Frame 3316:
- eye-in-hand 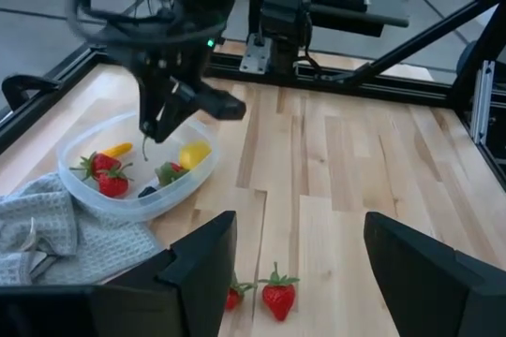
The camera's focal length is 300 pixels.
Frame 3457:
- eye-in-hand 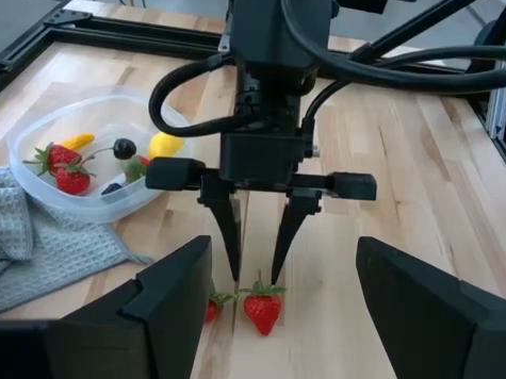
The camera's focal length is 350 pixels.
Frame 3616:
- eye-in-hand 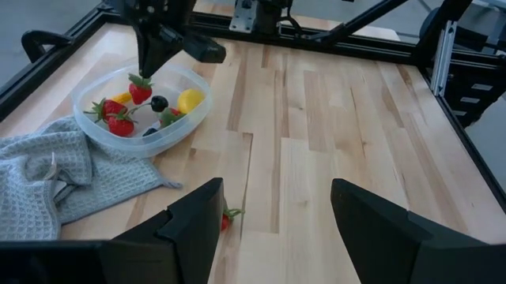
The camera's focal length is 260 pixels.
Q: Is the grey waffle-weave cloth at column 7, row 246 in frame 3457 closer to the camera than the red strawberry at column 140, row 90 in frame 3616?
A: Yes
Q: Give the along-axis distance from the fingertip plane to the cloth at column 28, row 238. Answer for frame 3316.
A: 15.8 cm
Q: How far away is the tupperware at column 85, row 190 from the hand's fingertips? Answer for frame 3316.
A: 30.4 cm
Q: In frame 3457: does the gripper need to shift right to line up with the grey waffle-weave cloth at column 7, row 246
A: No
